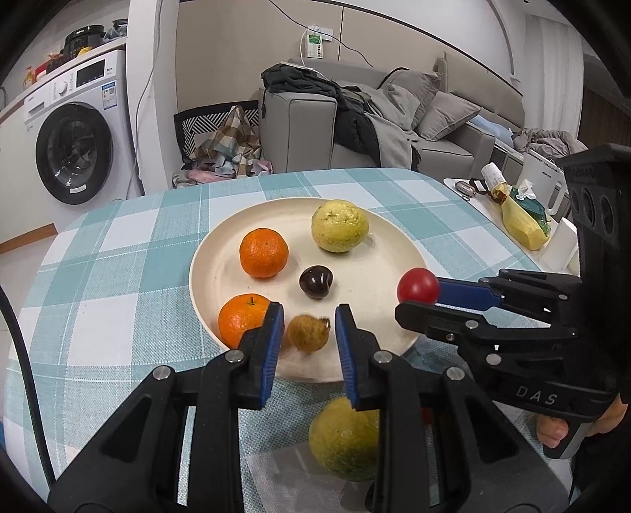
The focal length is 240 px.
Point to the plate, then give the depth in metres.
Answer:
(379,241), 0.289 metres

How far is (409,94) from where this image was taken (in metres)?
1.22

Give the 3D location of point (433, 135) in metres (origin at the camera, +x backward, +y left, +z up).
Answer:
(-1.376, -0.845, 0.775)

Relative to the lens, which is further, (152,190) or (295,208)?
(152,190)

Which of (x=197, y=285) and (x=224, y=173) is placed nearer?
(x=197, y=285)

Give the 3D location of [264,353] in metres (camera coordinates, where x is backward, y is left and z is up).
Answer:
(-0.082, 0.017, -0.039)

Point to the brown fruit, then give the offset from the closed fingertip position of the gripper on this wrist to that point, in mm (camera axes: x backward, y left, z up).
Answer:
(308, 332), offset (-36, 1, -25)

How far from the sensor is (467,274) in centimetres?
27.4

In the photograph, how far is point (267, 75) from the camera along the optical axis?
3.233ft

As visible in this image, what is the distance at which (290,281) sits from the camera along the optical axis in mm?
244

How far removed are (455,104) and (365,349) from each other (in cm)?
190.8

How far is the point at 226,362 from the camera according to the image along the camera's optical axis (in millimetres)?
73

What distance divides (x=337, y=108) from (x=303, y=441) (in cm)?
117.5

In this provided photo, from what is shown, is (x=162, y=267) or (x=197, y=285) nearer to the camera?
(x=197, y=285)

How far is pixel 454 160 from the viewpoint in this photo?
131.3cm

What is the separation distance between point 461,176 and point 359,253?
1613 millimetres

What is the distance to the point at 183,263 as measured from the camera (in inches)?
10.20

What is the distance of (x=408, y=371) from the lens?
0.224ft

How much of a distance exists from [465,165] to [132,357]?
1862 mm
